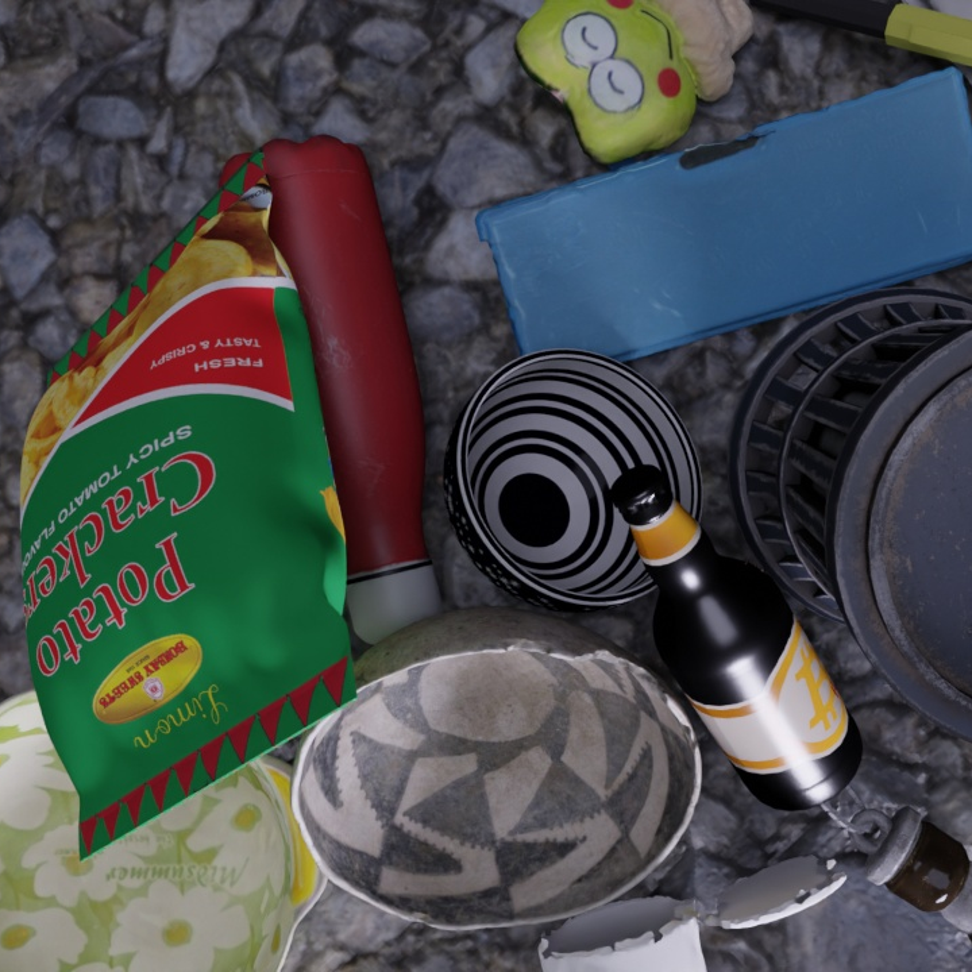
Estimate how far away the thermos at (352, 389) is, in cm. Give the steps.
Edges: (310, 139), (409, 624)
Physical size across the line of sight: about 23.6 cm
Size in the image = sqrt((409 - 310)^2 + (624 - 139)^2) = 495 px
Focal length: about 1240 px
Distance from the camera = focal length * physical size / size in the image = 1240 * 23.6 / 495 = 59.1 cm
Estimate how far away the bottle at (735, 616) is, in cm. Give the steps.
Edges: (628, 469), (823, 804)
Physical size across the line of sight: about 16.8 cm
Size in the image = sqrt((823 - 628)^2 + (804 - 469)^2) = 388 px
Distance from the camera = focal length * physical size / size in the image = 1240 * 16.8 / 388 = 53.7 cm
